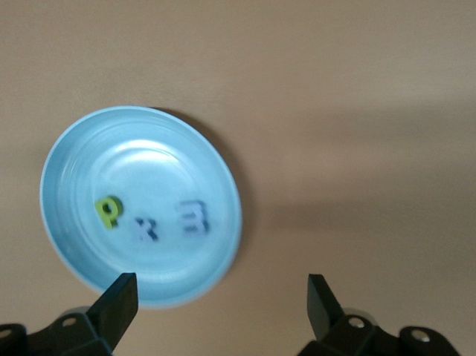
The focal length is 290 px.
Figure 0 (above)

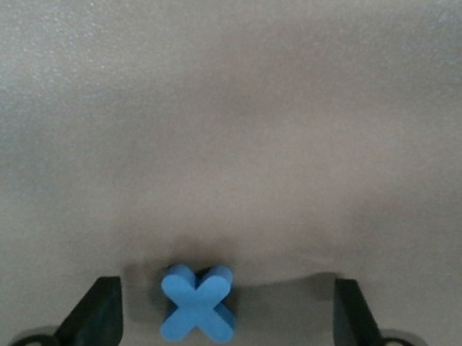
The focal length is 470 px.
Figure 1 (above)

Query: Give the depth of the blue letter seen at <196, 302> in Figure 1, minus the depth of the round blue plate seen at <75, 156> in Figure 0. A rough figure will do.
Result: -0.13 m
